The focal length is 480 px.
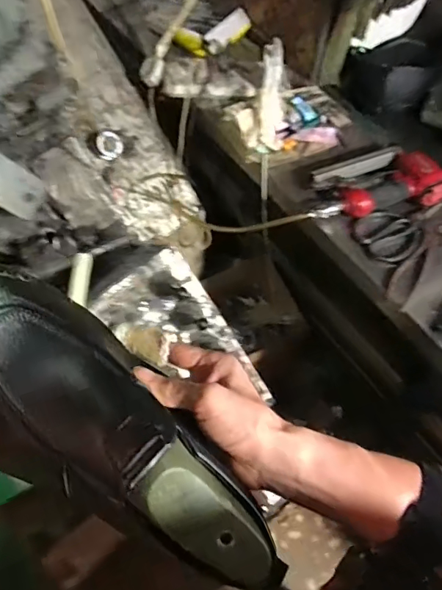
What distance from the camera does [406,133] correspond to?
3.446ft

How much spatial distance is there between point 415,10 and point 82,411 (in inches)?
48.47

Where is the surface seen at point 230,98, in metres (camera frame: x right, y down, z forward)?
(0.018, -0.385, 1.014)

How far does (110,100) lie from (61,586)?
0.897m

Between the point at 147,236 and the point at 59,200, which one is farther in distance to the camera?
the point at 147,236

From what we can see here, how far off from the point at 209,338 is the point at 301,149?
0.400m

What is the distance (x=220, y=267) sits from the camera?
5.596 feet

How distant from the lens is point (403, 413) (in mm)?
1424

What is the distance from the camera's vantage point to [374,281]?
0.833m

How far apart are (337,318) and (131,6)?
962 millimetres

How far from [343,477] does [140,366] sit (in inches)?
7.18

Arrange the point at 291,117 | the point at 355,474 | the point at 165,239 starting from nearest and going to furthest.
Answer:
the point at 355,474 < the point at 291,117 < the point at 165,239

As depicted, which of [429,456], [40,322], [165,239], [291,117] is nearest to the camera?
[40,322]

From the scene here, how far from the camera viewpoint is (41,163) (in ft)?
2.904

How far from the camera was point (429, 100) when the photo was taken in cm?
102.4

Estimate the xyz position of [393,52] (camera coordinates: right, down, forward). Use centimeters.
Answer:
(37.5, -52.0, 112.9)

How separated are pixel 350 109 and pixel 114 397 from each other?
35.46 inches

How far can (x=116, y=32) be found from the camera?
1.146 m

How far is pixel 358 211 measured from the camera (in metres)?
0.892

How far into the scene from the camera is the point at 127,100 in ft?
3.374

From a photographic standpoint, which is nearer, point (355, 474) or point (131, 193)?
point (355, 474)

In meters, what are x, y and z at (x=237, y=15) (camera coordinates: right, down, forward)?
(0.033, -0.563, 1.061)

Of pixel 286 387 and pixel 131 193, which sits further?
pixel 286 387
